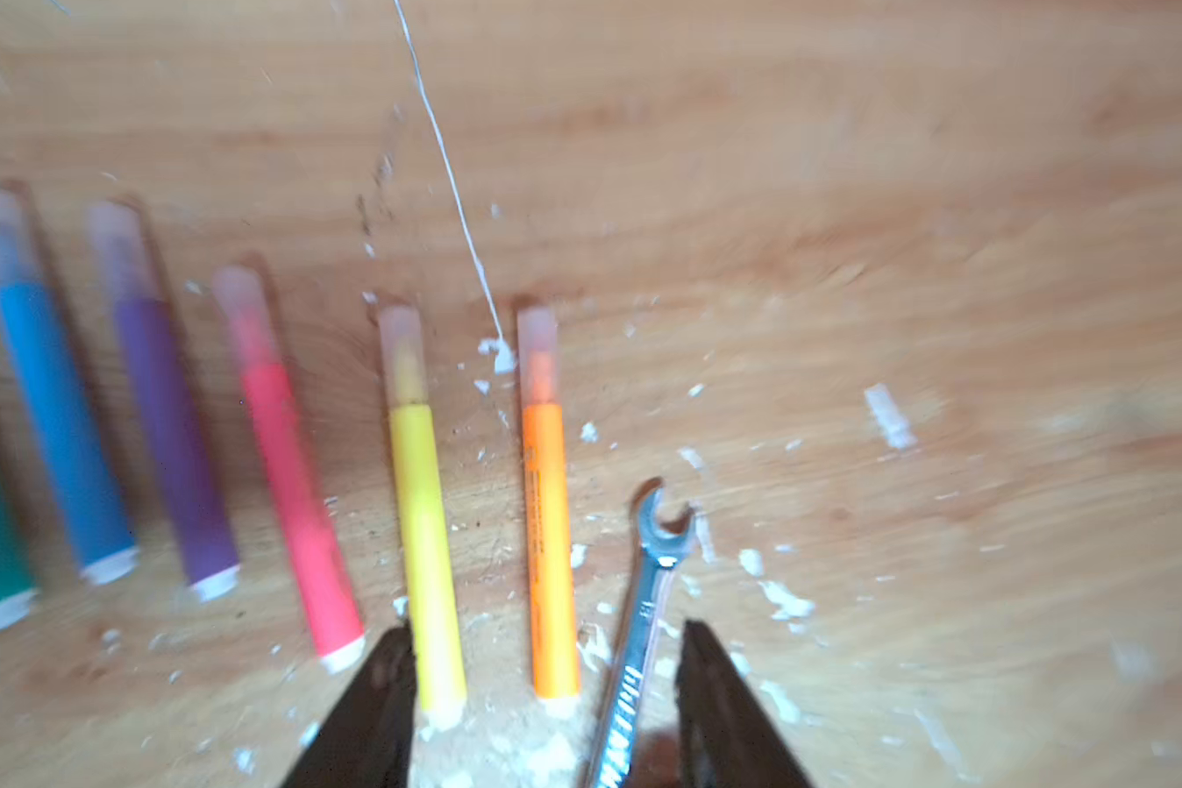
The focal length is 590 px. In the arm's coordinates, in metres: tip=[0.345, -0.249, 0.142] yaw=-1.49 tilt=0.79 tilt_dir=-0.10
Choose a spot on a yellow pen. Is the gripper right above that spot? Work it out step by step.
Yellow pen: at (426, 543)
Going straight down, the gripper lands at: (463, 583)
Gap right in the picture ≈ -0.014 m
Gap up in the picture ≈ 0.013 m
Picture right, in the arm's axes = (cos(yaw), sin(yaw)) = (cos(-1.49), sin(-1.49)) = (0.081, -0.997)
Picture up, in the arm's axes = (-sin(yaw), cos(yaw)) = (0.997, 0.081)
Move = gap right × picture right + gap up × picture up = -0.014 × (0.081, -0.997) + 0.013 × (0.997, 0.081) = (0.012, 0.015) m
Goal = tip + move = (0.345, -0.249) + (0.012, 0.015) = (0.357, -0.234) m
Distance to move = √(0.012² + 0.015²) = 0.019 m
Lined up (within 0.02 m)? 0.019 < 0.02, so yes
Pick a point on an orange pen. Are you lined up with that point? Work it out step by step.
Orange pen: at (550, 543)
Going straight down, the gripper lands at: (463, 583)
Gap right in the picture ≈ 0.030 m
Gap up in the picture ≈ 0.013 m
Picture right, in the arm's axes = (cos(yaw), sin(yaw)) = (cos(-1.49), sin(-1.49)) = (0.081, -0.997)
Picture up, in the arm's axes = (-sin(yaw), cos(yaw)) = (0.997, 0.081)
Move = gap right × picture right + gap up × picture up = 0.030 × (0.081, -0.997) + 0.013 × (0.997, 0.081) = (0.015, -0.029) m
Goal = tip + move = (0.345, -0.249) + (0.015, -0.029) = (0.360, -0.278) m
Distance to move = √(0.015² + (-0.029)²) = 0.033 m
Lined up (within 0.02 m)? 0.033 ≥ 0.02, so no
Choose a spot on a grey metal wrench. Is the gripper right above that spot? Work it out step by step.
Grey metal wrench: at (643, 614)
Going straight down, the gripper lands at: (463, 583)
Gap right in the picture ≈ 0.066 m
Gap up in the picture ≈ -0.011 m
Picture right, in the arm's axes = (cos(yaw), sin(yaw)) = (cos(-1.49), sin(-1.49)) = (0.081, -0.997)
Picture up, in the arm's axes = (-sin(yaw), cos(yaw)) = (0.997, 0.081)
Move = gap right × picture right + gap up × picture up = 0.066 × (0.081, -0.997) + (-0.011) × (0.997, 0.081) = (-0.006, -0.067) m
Goal = tip + move = (0.345, -0.249) + (-0.006, -0.067) = (0.339, -0.316) m
Distance to move = √((-0.006)² + (-0.067)²) = 0.067 m
Lined up (within 0.02 m)? 0.067 ≥ 0.02, so no
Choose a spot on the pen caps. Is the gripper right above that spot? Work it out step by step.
Pen caps: at (538, 343)
Going straight down, the gripper lands at: (463, 583)
Gap right in the picture ≈ 0.027 m
Gap up in the picture ≈ 0.083 m
Picture right, in the arm's axes = (cos(yaw), sin(yaw)) = (cos(-1.49), sin(-1.49)) = (0.081, -0.997)
Picture up, in the arm's axes = (-sin(yaw), cos(yaw)) = (0.997, 0.081)
Move = gap right × picture right + gap up × picture up = 0.027 × (0.081, -0.997) + 0.083 × (0.997, 0.081) = (0.085, -0.020) m
Goal = tip + move = (0.345, -0.249) + (0.085, -0.020) = (0.430, -0.269) m
Distance to move = √(0.085² + (-0.020)²) = 0.087 m
Lined up (within 0.02 m)? 0.087 ≥ 0.02, so no
